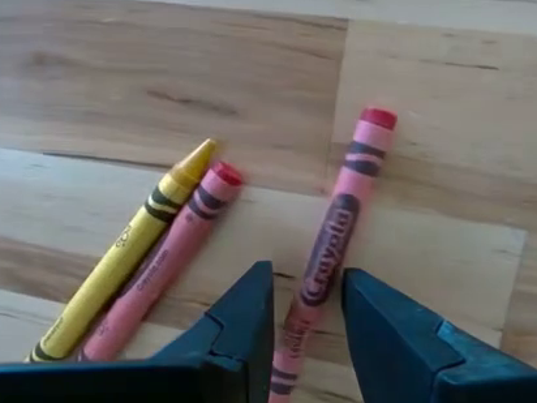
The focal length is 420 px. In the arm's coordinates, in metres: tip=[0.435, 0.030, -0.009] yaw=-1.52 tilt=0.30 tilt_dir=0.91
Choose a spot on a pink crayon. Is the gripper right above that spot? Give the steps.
Pink crayon: pixel (327, 251)
Spot straight below the gripper: (321, 281)
Error right in the picture: about 0.001 m
Error up in the picture: about 0.008 m
Picture right, in the arm's axes = (cos(yaw), sin(yaw)) = (cos(-1.52), sin(-1.52)) = (0.051, -0.999)
Picture up, in the arm's axes = (-sin(yaw), cos(yaw)) = (0.999, 0.051)
Move = error right * picture right + error up * picture up = 0.001 * (0.051, -0.999) + 0.008 * (0.999, 0.051) = (0.008, -0.001) m
Target = tip + move = (0.435, 0.030) + (0.008, -0.001) = (0.443, 0.029) m
Distance to move = sqrt(0.008^2 + (-0.001)^2) = 0.008 m
Lined up (within 0.02 m)? 0.008 < 0.02, so yes
